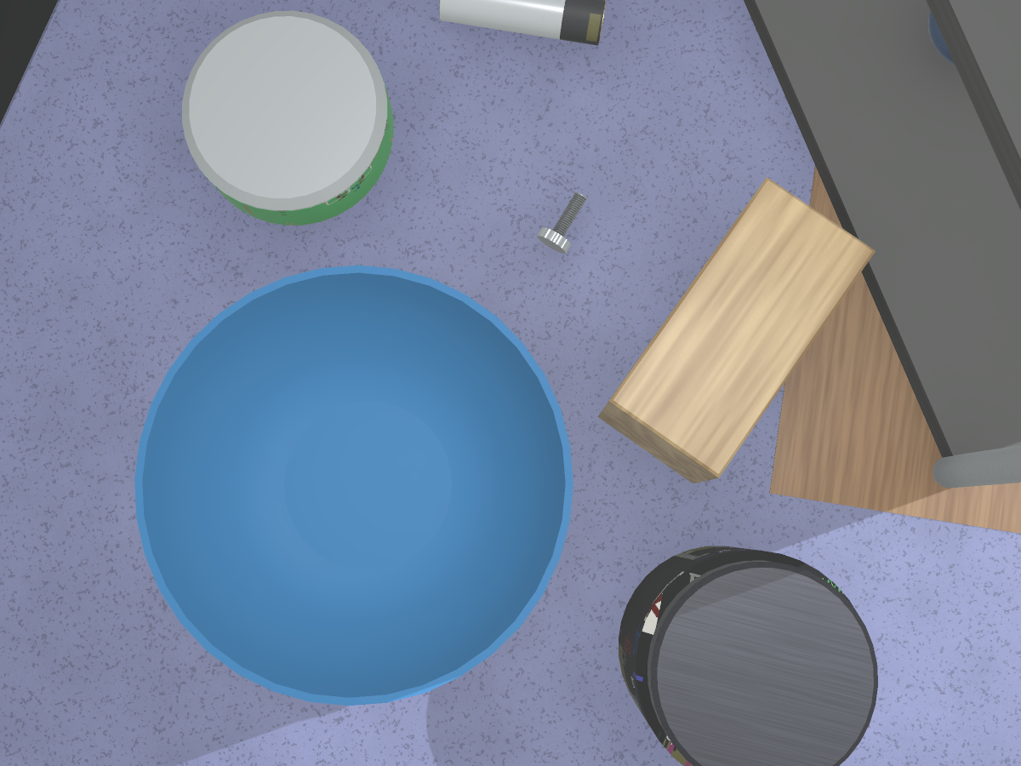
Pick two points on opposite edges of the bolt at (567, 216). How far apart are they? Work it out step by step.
Physical size: about 2.8 cm
Opposite edges: (549, 247), (581, 194)
Size in pixels = sqrt((581 - 549)^2 + (247 - 194)^2) = 62 px
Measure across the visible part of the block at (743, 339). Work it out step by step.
Physical size: about 4.9 cm
Opposite edges: (682, 296), (791, 372)
Size in pixels = sqrt((791 - 682)^2 + (372 - 296)^2) = 133 px
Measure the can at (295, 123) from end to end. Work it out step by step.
Physical size: about 8.8 cm
Opposite edges: (219, 36), (361, 198)
Size in pixels = sqrt((361 - 219)^2 + (198 - 36)^2) = 215 px
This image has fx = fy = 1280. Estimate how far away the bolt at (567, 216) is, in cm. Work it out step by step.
Distance = focal length * physical size / size in pixels = 1280 * 2.8 / 62 = 57.8 cm
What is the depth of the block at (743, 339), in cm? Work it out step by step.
Distance = focal length * physical size / size in pixels = 1280 * 4.9 / 133 = 47.2 cm
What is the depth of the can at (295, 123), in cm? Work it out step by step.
Distance = focal length * physical size / size in pixels = 1280 * 8.8 / 215 = 52.4 cm
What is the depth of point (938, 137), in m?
0.543
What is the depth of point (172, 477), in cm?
50.9
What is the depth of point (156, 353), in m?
0.550
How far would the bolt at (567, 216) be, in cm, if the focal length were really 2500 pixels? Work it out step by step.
Distance = focal length * physical size / size in pixels = 2500 * 2.8 / 62 = 112.9 cm
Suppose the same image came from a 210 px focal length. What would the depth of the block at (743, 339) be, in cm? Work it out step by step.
Distance = focal length * physical size / size in pixels = 210 * 4.9 / 133 = 7.7 cm
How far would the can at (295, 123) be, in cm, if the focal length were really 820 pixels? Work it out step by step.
Distance = focal length * physical size / size in pixels = 820 * 8.8 / 215 = 33.6 cm
